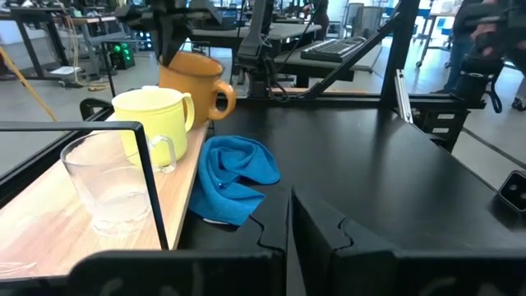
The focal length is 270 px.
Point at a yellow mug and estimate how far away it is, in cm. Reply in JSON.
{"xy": [150, 105], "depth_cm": 31.9}
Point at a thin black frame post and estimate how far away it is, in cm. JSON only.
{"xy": [8, 126], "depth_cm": 15.9}
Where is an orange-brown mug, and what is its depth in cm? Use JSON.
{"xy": [191, 75], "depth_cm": 43.8}
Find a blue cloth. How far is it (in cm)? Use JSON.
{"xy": [236, 157], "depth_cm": 45.2}
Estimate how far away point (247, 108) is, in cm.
69.7
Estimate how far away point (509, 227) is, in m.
0.33
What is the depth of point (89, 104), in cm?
64.5
